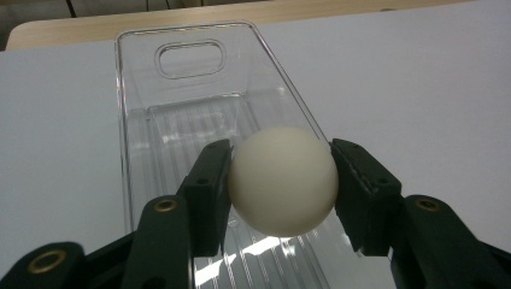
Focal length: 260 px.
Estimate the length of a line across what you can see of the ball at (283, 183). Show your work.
True size ≈ 3.5 cm
Edge pixels: (283, 127), (283, 236)
Apparent size = 236 − 127 = 109 px
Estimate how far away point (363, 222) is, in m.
0.07
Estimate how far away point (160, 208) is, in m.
0.07
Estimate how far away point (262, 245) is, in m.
0.18
